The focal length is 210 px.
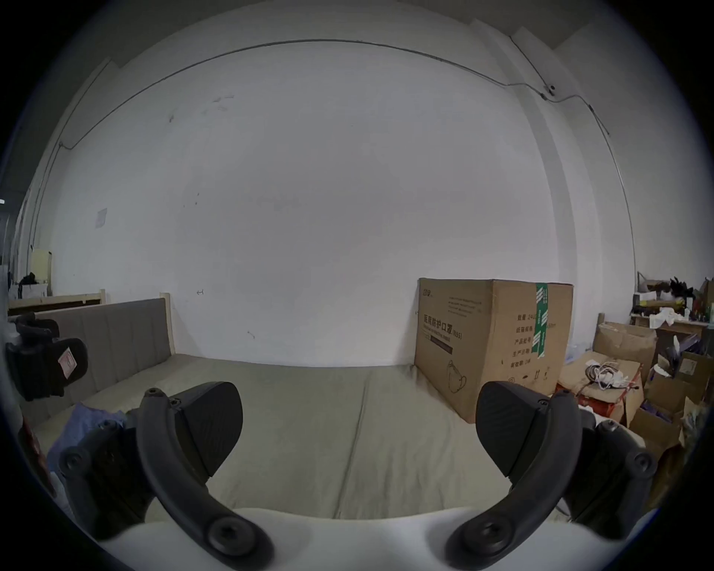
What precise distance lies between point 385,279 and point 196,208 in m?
1.219

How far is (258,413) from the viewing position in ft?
1.959

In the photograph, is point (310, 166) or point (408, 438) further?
point (310, 166)

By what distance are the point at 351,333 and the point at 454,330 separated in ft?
1.806

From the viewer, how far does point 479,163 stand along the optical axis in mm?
1139

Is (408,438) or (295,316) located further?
(295,316)

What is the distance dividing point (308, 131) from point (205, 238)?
35.03 inches

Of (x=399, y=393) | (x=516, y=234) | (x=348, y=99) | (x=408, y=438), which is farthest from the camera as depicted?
(x=516, y=234)

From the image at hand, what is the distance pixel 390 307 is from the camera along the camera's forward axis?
3.720 feet

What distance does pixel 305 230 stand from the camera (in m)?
1.071

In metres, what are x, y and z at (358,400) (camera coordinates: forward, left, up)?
(0.756, -0.007, -0.451)

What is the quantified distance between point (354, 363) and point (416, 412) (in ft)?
1.674

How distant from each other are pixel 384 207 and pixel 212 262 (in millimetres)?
1017

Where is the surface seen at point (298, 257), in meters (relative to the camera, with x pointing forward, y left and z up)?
(1.071, 0.308, 0.147)

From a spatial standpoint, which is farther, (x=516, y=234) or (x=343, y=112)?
(x=516, y=234)

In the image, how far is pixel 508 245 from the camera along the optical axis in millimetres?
1176

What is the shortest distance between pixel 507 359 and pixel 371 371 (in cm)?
68.0

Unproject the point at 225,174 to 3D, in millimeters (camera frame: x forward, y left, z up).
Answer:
(1002, 791, 670)

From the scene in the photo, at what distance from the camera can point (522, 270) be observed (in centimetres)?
119.3

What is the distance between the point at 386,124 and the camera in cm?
109.5

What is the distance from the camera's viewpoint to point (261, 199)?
1.037 metres

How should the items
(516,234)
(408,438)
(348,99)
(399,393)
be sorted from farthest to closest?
(516,234) > (348,99) > (399,393) > (408,438)

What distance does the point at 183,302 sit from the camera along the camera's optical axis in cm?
99.7
